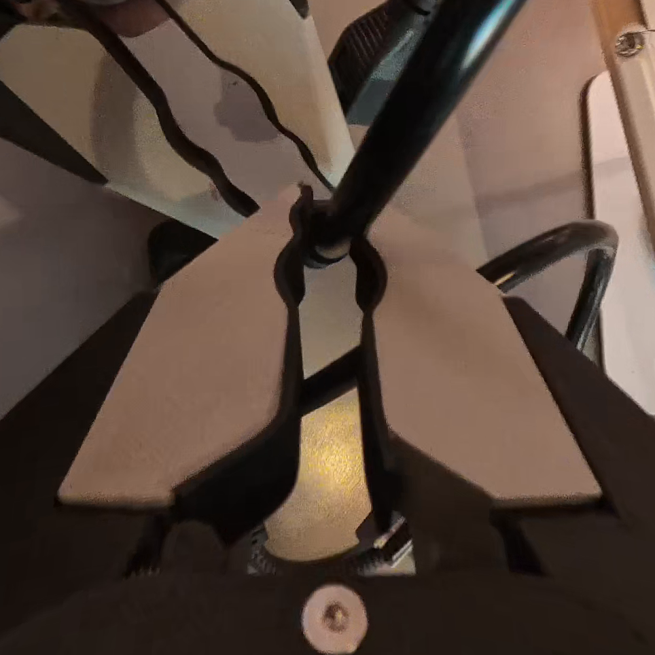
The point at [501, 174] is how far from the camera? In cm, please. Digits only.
32
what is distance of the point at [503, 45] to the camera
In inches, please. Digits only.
13
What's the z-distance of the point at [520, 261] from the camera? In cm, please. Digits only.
14
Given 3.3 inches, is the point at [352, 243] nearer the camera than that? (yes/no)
No.
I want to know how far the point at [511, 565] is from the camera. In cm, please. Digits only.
7
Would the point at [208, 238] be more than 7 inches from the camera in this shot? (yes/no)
Yes.
